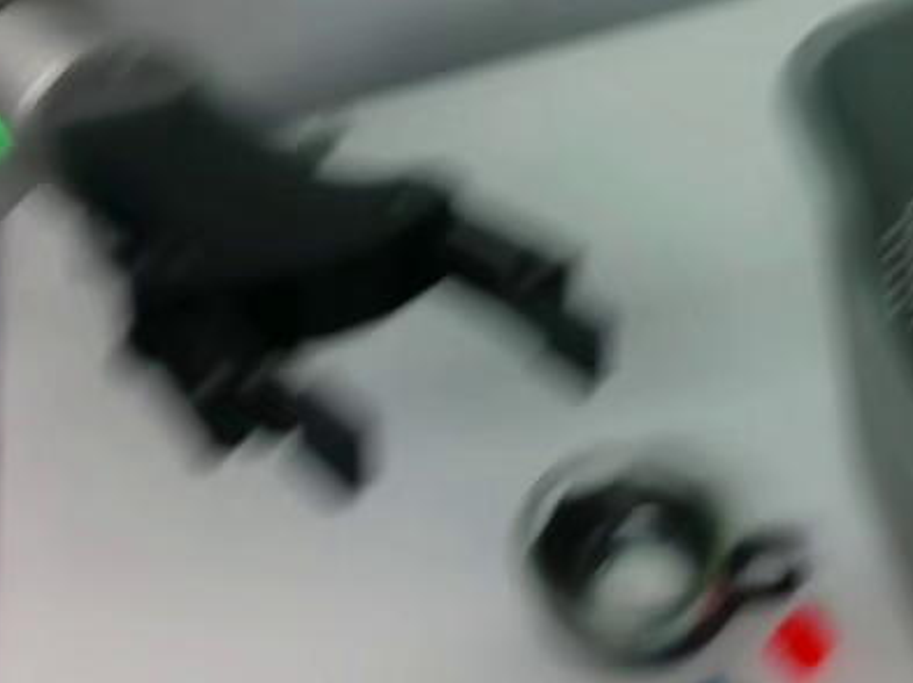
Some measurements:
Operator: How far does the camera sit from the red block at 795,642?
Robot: 0.486m
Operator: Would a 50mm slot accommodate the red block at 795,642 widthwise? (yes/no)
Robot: yes
